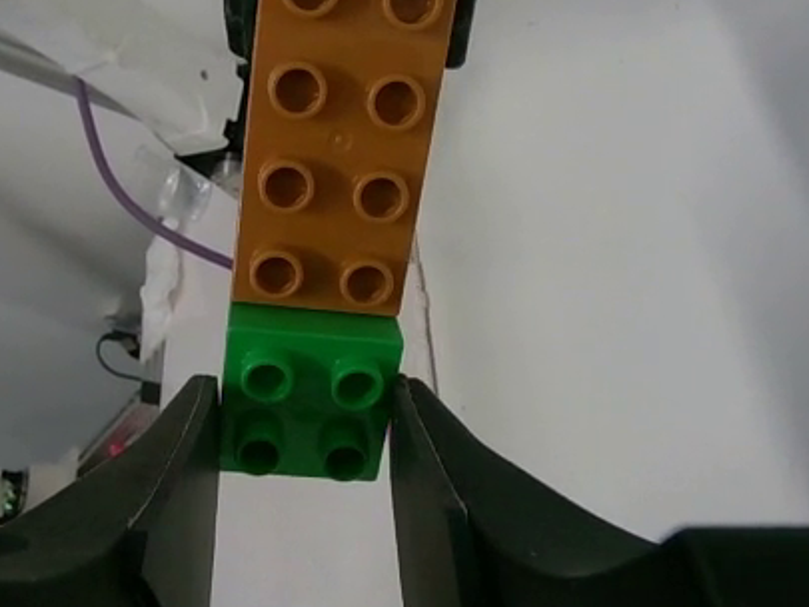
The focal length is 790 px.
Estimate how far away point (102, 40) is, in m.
0.463
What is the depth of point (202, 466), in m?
0.115
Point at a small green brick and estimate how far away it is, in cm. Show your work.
Pixel: (310, 374)
Edges: (302, 476), (317, 311)
Apparent size = √((317 − 302)² + (476 − 311)²) = 166 px
True size ≈ 3.1 cm
Depth = focal length × true size / apparent size = 790 × 3.1 / 166 = 14.8 cm
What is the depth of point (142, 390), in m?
0.996
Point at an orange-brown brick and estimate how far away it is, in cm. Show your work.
Pixel: (354, 10)
Edges: (248, 113), (430, 136)
Apparent size = √((430 − 248)² + (136 − 113)²) = 183 px
True size ≈ 3.1 cm
Depth = focal length × true size / apparent size = 790 × 3.1 / 183 = 13.4 cm
